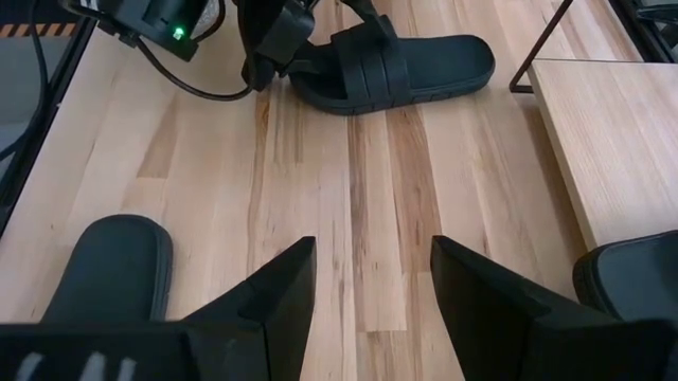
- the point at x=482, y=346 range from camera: 2.9 inches
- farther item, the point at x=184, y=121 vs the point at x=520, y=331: the point at x=184, y=121
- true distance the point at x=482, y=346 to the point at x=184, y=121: 14.8 inches
